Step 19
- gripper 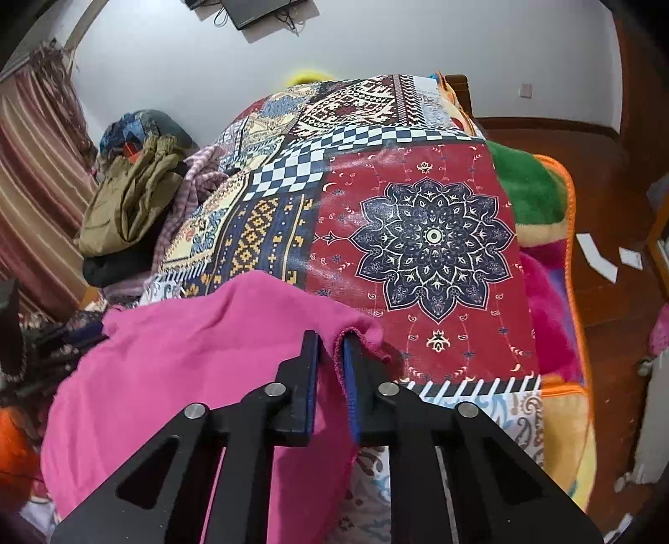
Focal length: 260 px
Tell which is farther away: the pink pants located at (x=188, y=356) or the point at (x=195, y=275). The point at (x=195, y=275).
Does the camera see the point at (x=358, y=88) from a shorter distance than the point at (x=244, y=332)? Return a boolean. False
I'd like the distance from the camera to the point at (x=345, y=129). 11.0 inches.
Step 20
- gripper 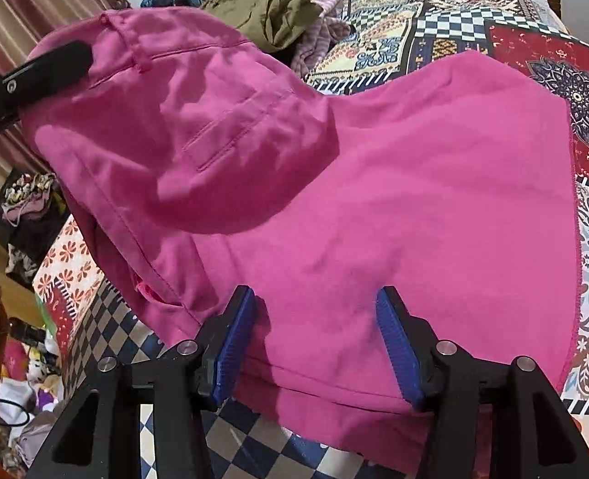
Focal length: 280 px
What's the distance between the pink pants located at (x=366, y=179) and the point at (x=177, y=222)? 4.0 inches.
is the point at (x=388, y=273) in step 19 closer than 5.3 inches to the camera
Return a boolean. False
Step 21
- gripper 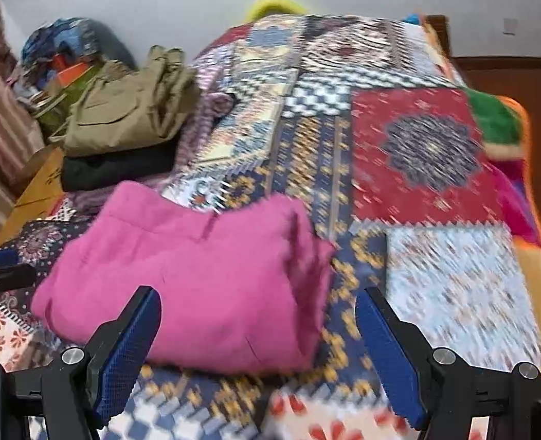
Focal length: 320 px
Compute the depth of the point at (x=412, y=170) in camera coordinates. 12.1 inches.
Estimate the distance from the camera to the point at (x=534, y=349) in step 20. 3.0 inches.
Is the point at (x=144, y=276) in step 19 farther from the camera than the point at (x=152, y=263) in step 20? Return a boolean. True
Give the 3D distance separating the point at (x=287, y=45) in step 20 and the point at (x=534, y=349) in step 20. 13.9 inches.
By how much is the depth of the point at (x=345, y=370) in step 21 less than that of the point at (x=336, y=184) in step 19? 1.6 inches.
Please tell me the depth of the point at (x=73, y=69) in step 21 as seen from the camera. 53.3 inches.
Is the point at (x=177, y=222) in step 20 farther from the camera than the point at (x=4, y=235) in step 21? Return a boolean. False
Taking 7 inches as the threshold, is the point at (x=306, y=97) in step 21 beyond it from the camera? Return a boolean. True
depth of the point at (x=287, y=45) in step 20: 10.8 inches.
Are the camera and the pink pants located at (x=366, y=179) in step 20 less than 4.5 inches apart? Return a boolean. False
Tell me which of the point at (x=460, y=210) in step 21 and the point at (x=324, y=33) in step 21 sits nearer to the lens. The point at (x=460, y=210) in step 21.
